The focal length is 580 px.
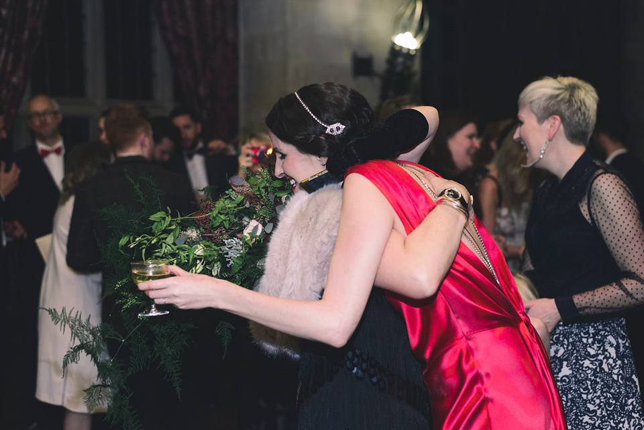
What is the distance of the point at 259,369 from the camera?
9.18 ft

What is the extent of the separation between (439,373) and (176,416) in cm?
194

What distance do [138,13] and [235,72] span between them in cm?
115

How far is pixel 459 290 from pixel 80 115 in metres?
5.35

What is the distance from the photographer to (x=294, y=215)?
4.68ft

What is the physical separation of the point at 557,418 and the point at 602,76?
8.63 meters

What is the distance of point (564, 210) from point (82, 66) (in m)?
5.17

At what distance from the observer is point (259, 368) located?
9.17ft

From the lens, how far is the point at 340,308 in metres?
1.20

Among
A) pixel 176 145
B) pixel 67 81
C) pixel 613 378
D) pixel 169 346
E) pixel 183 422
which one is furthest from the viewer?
pixel 67 81

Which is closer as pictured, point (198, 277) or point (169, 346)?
point (198, 277)

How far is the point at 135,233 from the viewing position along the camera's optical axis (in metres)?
1.66

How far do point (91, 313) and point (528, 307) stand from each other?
2.25 metres

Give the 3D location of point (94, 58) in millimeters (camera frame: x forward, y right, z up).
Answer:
(5852, -2281, 1577)

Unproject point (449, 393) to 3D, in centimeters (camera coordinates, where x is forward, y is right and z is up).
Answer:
(134, 29, -41)

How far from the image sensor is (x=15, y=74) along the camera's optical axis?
498 centimetres

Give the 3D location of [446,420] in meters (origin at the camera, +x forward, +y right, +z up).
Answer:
(1.33, 0.28, -0.47)

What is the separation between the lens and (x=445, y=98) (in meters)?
8.06

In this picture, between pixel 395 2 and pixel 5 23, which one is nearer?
pixel 5 23

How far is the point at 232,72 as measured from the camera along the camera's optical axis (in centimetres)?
636

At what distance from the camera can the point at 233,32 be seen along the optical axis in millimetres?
6312

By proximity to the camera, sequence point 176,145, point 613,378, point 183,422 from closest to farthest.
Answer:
point 613,378, point 183,422, point 176,145

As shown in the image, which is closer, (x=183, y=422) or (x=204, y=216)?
(x=204, y=216)
